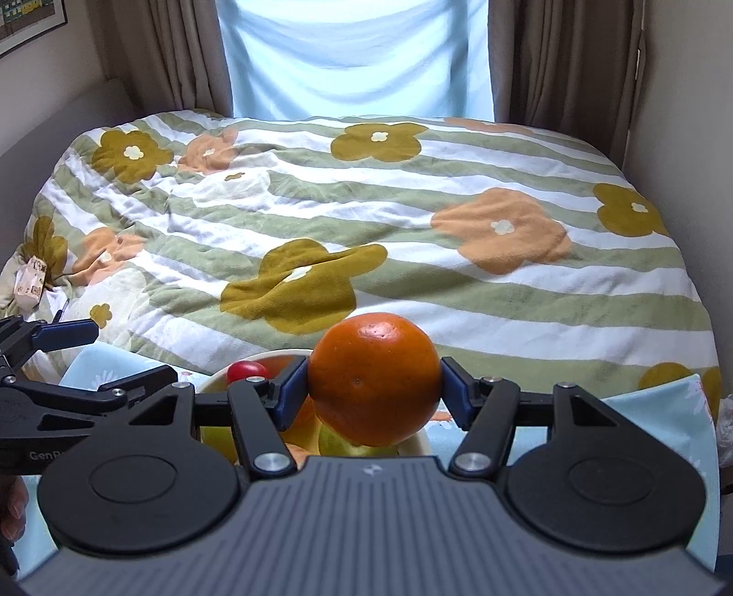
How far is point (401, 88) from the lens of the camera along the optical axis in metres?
1.191

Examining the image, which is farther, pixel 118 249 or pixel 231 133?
pixel 231 133

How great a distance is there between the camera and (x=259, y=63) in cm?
117.6

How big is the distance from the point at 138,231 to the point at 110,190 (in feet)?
0.780

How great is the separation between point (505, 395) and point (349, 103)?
55.38 inches

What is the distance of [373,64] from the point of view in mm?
1138

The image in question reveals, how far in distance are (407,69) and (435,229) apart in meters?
0.867

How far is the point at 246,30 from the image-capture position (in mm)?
1062

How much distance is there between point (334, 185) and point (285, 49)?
33.01 inches

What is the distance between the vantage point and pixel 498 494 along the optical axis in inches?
1.89

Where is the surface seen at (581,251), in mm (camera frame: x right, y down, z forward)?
(413, -62, 578)

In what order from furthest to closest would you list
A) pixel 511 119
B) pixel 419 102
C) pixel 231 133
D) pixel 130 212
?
pixel 419 102 → pixel 511 119 → pixel 231 133 → pixel 130 212

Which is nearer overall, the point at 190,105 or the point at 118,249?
the point at 118,249

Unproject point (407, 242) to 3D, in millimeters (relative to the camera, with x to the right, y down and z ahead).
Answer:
(67, -73, 616)

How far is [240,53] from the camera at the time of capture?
114.5cm

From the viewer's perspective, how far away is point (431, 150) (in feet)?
2.762

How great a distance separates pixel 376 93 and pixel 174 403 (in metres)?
1.387

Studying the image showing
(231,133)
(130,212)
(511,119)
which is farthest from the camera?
(511,119)

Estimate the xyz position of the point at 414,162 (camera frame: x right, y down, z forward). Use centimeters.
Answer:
(10.8, -30.1, 81.4)

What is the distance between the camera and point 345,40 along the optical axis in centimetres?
107.5

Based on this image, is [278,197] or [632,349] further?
[278,197]

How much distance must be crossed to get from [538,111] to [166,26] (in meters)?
1.487

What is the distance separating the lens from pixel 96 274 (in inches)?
25.75
